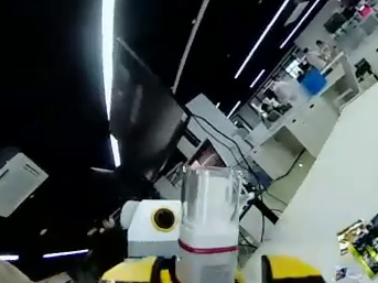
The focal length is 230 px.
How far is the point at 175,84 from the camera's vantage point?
4252 millimetres

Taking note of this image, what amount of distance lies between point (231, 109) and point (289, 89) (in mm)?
2549

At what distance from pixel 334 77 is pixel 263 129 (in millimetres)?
1774

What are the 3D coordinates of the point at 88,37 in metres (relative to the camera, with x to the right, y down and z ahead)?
(-1.067, -1.102, 2.098)

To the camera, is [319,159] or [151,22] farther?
[151,22]

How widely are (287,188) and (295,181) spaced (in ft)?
0.579

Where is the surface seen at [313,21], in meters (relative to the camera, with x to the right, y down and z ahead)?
(2.907, -2.983, 4.470)

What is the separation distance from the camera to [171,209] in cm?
23.9

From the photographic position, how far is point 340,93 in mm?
2299

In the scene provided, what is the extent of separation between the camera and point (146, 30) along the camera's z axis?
273.7cm

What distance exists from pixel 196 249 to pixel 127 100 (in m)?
0.792

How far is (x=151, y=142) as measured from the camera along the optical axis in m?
0.865

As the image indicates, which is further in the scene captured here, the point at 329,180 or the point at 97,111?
the point at 97,111

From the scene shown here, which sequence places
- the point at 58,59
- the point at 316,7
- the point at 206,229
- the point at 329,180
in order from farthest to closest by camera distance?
the point at 316,7 → the point at 58,59 → the point at 329,180 → the point at 206,229

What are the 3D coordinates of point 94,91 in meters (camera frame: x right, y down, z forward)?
(-1.228, -0.647, 2.778)

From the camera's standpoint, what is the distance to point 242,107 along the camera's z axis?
5368mm

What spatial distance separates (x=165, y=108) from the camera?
66.8cm

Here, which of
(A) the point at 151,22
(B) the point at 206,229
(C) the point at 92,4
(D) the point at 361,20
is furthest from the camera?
(D) the point at 361,20

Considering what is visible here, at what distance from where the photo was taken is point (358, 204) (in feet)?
1.272

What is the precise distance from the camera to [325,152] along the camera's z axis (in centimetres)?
84.0

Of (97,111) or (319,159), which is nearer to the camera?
(319,159)

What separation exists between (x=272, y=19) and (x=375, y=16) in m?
2.235

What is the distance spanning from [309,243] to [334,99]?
8.330 feet
